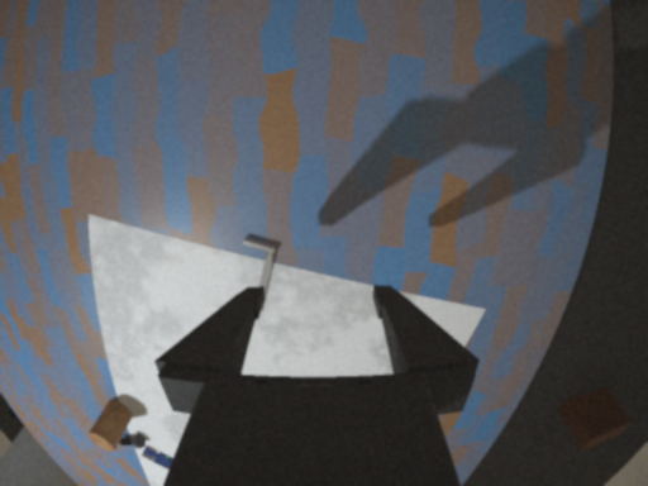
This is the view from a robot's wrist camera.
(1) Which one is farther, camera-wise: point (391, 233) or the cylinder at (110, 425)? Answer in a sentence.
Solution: In terms of distance to the camera, between point (391, 233) and the cylinder at (110, 425) the larger belongs to the cylinder at (110, 425).
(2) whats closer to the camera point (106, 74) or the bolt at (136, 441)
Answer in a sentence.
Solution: Looking at point (106, 74) and the bolt at (136, 441), what sits nearer the lens is point (106, 74).
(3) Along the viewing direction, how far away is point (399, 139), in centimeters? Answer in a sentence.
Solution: From the look of it, point (399, 139) is 18.5 cm from the camera.
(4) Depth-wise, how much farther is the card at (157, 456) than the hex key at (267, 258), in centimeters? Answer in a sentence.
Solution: Measured from the camera, the card at (157, 456) sits behind the hex key at (267, 258) by 12.9 cm.
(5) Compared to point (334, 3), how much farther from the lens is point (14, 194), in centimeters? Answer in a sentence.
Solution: Relative to point (334, 3), point (14, 194) is further back by 4.7 cm.
